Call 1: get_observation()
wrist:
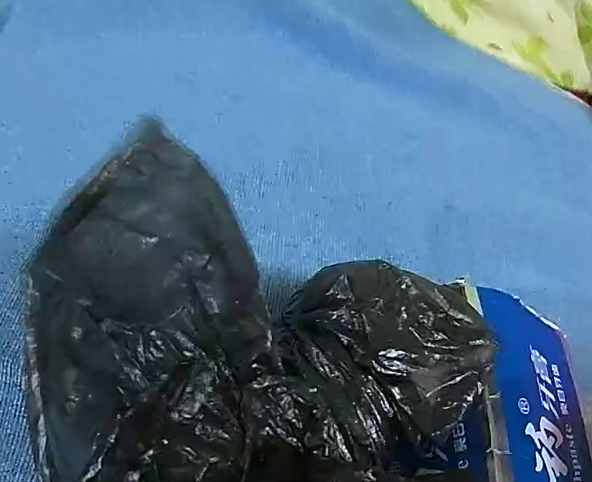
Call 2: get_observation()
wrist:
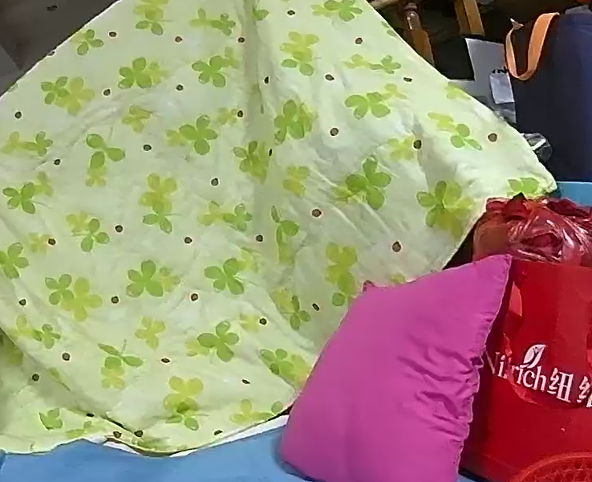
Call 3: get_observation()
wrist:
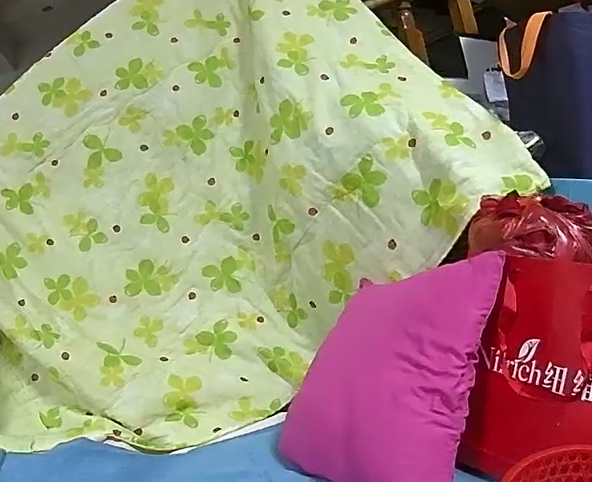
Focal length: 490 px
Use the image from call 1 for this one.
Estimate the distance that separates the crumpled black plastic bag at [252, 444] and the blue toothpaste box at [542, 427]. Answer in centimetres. The straight-line distance between the crumpled black plastic bag at [252, 444] and the blue toothpaste box at [542, 427] is 8.3 cm.
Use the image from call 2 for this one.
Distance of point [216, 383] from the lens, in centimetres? Measured from the camera, point [216, 383] is 108.4 cm away.
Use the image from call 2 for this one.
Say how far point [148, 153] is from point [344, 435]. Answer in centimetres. Point [148, 153] and point [344, 435] are 86.7 cm apart.
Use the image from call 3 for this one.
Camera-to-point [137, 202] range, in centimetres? The distance from the camera to point [137, 202] is 120.5 cm.
